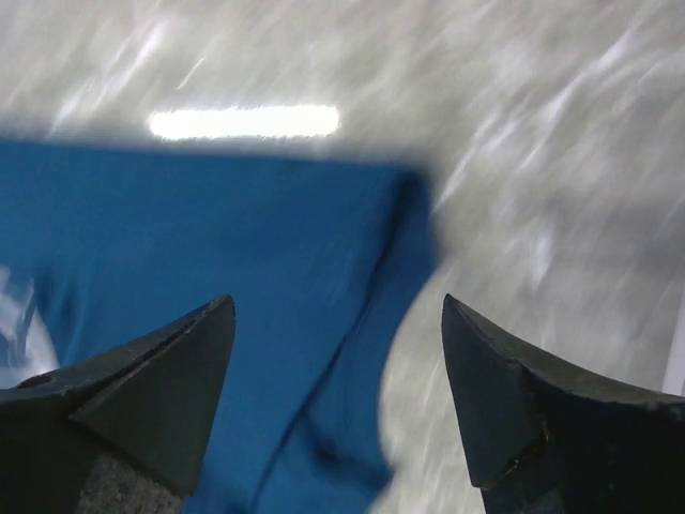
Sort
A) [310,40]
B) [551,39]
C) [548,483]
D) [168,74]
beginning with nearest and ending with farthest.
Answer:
[548,483] → [551,39] → [310,40] → [168,74]

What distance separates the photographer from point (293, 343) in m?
0.235

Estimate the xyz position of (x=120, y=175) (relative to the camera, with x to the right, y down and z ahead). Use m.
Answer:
(-0.130, -0.045, 0.236)

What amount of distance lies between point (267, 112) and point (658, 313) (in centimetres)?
20.6

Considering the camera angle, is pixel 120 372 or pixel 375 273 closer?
pixel 120 372

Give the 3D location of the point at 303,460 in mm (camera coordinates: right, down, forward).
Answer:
(-29, 125, 254)

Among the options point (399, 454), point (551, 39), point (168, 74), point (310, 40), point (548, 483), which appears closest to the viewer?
point (548, 483)

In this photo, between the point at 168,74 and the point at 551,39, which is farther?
the point at 168,74

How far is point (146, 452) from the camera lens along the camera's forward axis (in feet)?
0.285

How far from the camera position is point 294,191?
0.683ft

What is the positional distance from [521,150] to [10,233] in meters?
0.309

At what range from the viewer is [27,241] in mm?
266

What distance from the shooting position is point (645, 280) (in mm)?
184

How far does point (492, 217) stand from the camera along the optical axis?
195 mm

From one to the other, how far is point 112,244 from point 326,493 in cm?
19.6

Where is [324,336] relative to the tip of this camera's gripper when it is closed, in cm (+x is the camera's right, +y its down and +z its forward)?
(-0.9, 2.6, 8.0)

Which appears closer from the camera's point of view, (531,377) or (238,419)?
(531,377)

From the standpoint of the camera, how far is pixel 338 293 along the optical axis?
21.6cm

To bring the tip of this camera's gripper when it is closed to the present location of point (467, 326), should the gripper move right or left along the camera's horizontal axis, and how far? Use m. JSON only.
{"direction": "right", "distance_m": 0.037}

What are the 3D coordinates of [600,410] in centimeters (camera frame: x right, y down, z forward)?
(3.2, 2.0, 5.3)

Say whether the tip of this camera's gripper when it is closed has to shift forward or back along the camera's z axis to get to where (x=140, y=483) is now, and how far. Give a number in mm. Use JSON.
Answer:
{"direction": "back", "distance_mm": 64}

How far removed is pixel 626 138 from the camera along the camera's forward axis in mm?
171

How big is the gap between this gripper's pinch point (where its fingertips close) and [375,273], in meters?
0.062

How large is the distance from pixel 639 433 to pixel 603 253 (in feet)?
0.532

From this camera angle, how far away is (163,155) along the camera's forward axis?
0.755ft

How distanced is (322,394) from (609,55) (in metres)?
0.214
